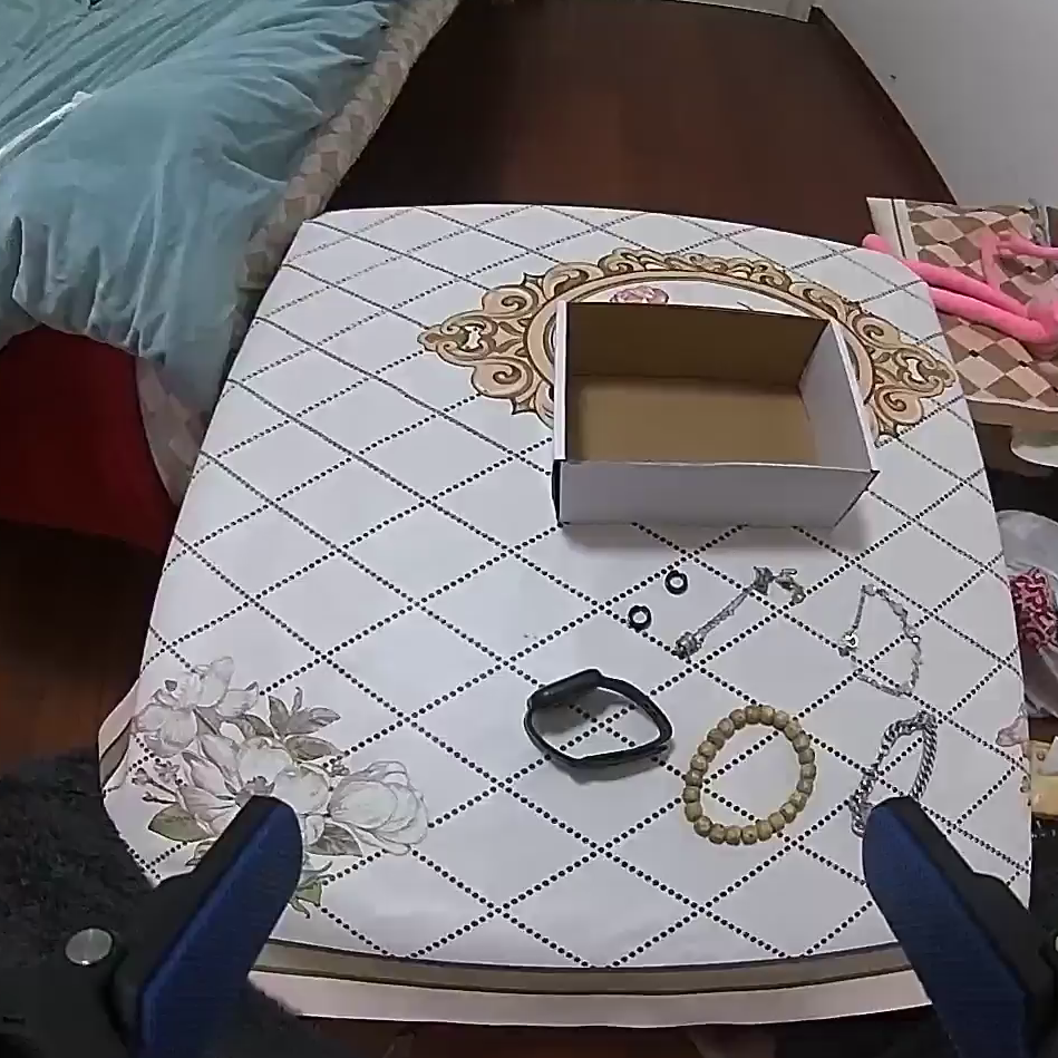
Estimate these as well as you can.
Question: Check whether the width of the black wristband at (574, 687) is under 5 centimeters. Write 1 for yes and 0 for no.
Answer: 0

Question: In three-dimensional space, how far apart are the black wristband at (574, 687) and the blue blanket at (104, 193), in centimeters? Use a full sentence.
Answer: Going straight from the black wristband at (574, 687) to the blue blanket at (104, 193) covers 49.2 centimeters.

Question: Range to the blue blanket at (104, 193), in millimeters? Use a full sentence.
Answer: Along the camera's viewing axis, the blue blanket at (104, 193) is 347 millimeters out.

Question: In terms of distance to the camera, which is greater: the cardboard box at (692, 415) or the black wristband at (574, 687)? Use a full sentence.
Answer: Of the cardboard box at (692, 415) and the black wristband at (574, 687), the one farther from the camera is the cardboard box.

